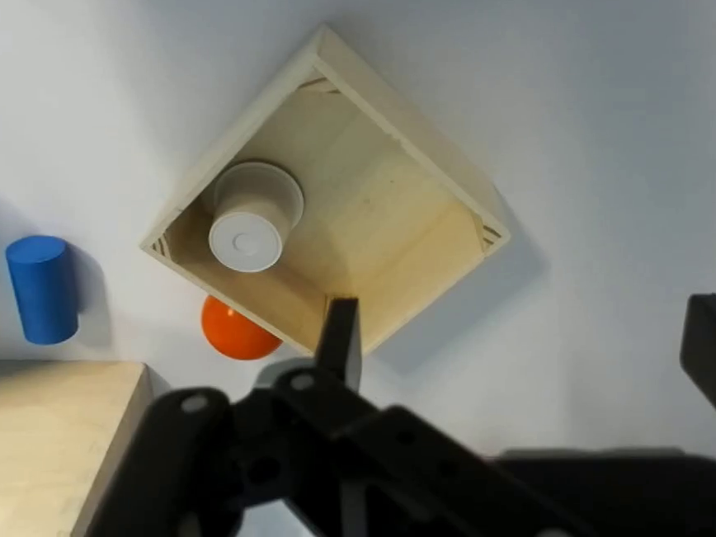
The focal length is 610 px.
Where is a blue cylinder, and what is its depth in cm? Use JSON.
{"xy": [43, 289], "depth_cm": 34.5}
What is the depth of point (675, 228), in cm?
38.3
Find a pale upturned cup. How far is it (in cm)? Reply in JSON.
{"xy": [245, 240], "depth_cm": 30.5}
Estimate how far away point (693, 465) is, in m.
0.094
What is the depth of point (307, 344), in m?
0.335
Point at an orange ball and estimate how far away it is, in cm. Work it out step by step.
Pixel: (237, 331)
Endpoints: (200, 314), (265, 356)
Apparent span = √((265 − 200)² + (356 − 314)²) = 77 px
True span ≈ 4.5 cm
Depth = focal length × true span ÷ apparent span = 610 × 4.5 ÷ 77 = 35.6 cm
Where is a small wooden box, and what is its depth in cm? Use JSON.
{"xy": [417, 133], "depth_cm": 28.9}
